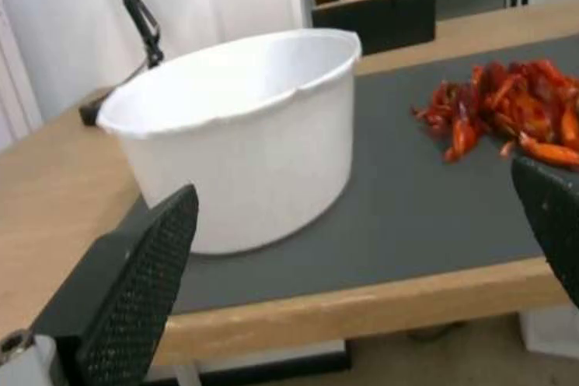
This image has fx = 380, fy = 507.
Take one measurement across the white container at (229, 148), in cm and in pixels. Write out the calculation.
Physical size ≈ 19.4 cm
Edge pixels: (136, 178), (352, 109)
Size in pixels = √((352 - 136)² + (178 - 109)²) = 227 px
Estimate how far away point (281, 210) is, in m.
0.329
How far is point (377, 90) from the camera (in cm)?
55.7
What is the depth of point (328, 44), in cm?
44.9
